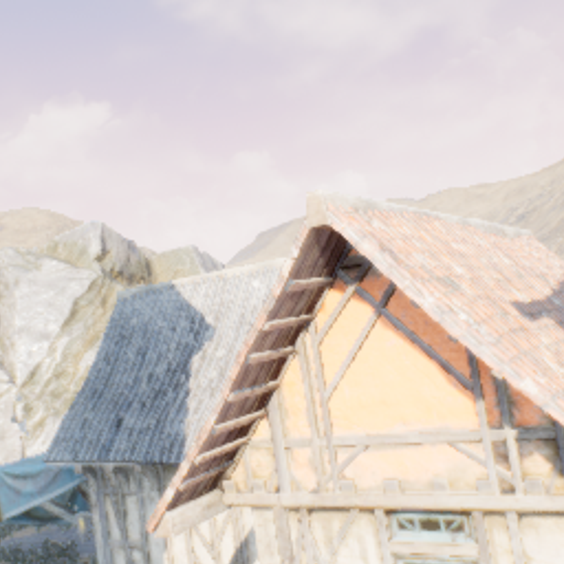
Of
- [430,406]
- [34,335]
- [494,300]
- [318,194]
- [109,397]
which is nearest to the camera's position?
[318,194]

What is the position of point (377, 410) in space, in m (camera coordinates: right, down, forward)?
(0.93, 1.28, 7.23)

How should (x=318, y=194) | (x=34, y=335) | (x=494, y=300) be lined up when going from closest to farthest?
(x=318, y=194) → (x=494, y=300) → (x=34, y=335)

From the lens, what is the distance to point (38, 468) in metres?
14.2

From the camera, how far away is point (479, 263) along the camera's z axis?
8.58 metres

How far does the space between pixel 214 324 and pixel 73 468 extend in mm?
4039

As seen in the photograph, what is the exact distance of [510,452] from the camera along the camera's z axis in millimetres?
6556

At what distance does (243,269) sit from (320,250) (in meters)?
6.66

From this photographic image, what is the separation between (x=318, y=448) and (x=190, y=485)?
4.56ft

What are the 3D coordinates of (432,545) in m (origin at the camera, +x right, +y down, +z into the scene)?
(1.45, 2.56, 7.15)

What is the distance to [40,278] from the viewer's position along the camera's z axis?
120 ft

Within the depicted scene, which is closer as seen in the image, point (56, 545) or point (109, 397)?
point (109, 397)

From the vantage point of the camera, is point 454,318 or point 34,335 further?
point 34,335

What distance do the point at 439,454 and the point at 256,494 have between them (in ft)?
7.06

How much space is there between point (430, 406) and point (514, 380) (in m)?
1.38

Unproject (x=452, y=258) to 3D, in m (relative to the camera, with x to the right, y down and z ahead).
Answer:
(1.83, -0.27, 7.82)

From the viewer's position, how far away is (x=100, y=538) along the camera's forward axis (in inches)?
502

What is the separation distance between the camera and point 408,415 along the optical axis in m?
7.07

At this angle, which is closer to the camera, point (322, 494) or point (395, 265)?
point (395, 265)

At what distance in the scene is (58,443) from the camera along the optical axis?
1275 centimetres

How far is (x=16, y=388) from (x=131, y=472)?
22835mm

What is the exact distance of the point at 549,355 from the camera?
6955mm

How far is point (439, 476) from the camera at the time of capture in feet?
22.7
